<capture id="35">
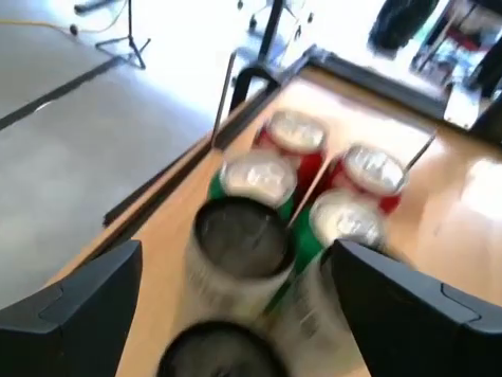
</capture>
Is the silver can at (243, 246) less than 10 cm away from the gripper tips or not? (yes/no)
Yes

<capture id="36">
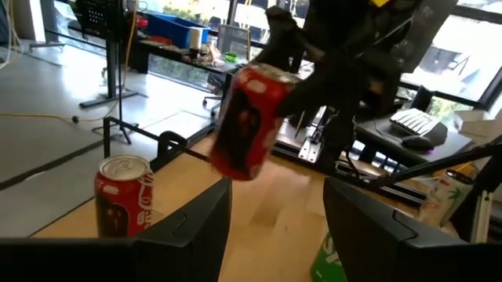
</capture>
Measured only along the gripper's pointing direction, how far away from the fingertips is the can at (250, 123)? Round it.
Around 15 cm

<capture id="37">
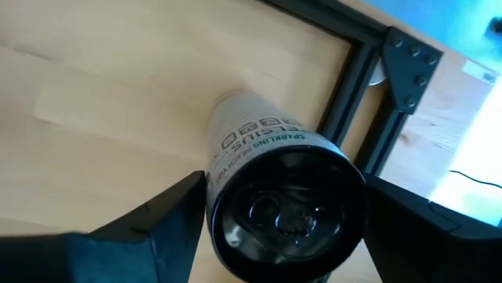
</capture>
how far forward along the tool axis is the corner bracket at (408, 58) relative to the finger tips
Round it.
Around 13 cm

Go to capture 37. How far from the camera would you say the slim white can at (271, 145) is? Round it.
Around 8 cm

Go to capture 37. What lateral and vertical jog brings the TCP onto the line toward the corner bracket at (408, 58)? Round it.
12 cm right and 5 cm up

